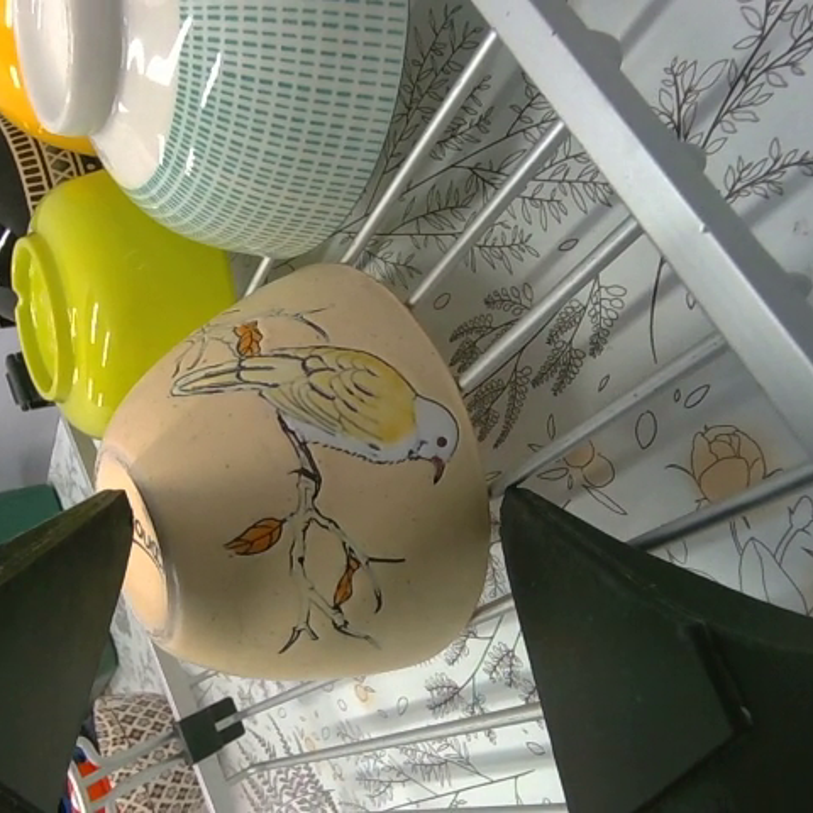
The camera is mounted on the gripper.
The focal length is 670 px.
Prompt: Depth reading at the white patterned bowl at (x=237, y=117)? Roughly is fine.
Response: 0.14 m.

Prompt: Is the beige bowl at (x=293, y=456)'s width bigger than 0.14 m?
Response: No.

Prompt: How far is the beige bowl at (x=293, y=456) from where the picture was taken? Roughly is fine.
Response: 0.14 m.

